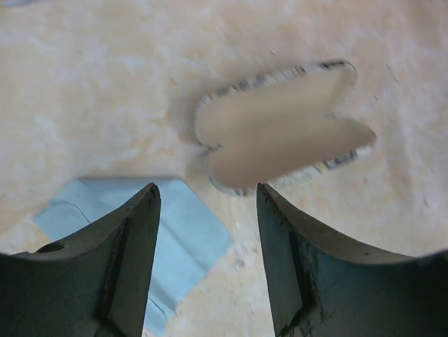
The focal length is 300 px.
- From the tips of the fingers, how far is it to the thin light blue cleaning cloth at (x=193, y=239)? Give it in inches.
- 5.0 inches
